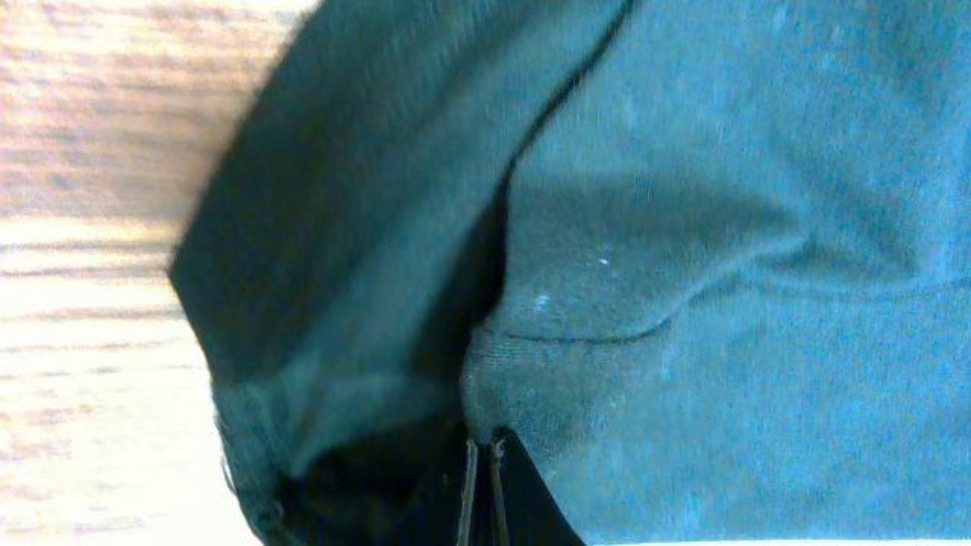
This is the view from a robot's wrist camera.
**Question:** vertical offset, wrist-cam image, gripper line to the grey garment at 716,181
**Answer:** 4.1cm up

**Question:** tcp to the grey garment at 716,181 along the approach axis, how far
**Answer:** around 4.3cm

**Question:** Sideways move to line up with the grey garment at 716,181, please.
**Answer:** 5.5cm right

